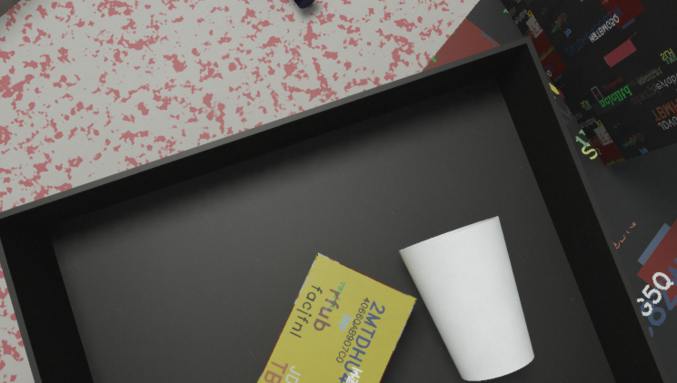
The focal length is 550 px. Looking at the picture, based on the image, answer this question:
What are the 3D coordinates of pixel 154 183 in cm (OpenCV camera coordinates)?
(-14.2, -0.6, 42.4)

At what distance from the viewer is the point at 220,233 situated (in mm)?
445

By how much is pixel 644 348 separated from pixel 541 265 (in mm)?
97

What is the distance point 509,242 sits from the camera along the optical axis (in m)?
0.45

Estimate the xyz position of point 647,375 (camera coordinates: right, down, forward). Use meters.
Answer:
(0.221, 0.131, 0.389)

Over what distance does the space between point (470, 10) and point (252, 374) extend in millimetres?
358

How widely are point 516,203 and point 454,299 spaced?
0.12m

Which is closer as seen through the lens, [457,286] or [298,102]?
[457,286]

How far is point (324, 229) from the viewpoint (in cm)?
44.9

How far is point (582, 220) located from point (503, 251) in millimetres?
69

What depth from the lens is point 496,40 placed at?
1.570 feet

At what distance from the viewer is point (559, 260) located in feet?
1.49

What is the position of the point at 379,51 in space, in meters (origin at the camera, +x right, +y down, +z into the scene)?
(0.035, -0.121, 0.474)

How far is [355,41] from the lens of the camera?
1.556 feet

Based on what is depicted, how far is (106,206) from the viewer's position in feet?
1.45

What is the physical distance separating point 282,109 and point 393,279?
17.0 cm

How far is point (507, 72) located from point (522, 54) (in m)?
0.03

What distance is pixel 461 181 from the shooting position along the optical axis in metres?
0.46

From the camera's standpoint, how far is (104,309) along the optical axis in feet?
1.43
